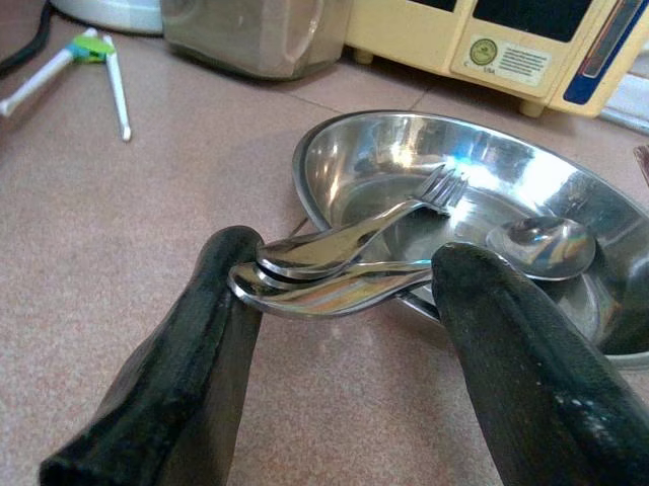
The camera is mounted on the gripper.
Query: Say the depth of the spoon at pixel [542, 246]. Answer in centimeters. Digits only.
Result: 17.9
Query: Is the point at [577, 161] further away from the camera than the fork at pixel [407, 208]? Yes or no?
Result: yes
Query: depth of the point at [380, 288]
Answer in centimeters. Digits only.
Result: 11.0
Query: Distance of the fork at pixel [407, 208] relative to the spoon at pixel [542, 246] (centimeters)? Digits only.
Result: 6.1
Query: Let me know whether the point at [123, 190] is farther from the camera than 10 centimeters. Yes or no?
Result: yes
